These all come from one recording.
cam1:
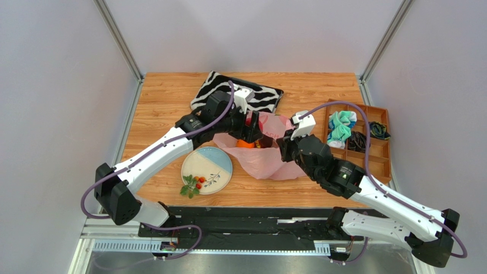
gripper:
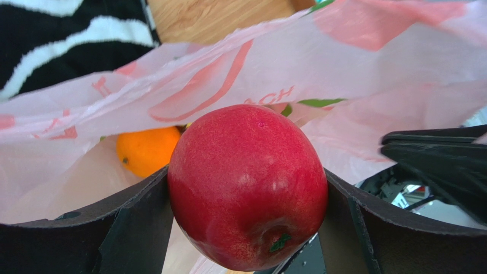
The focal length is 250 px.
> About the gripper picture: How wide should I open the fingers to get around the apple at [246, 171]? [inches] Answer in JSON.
{"estimate_in": 2.7}
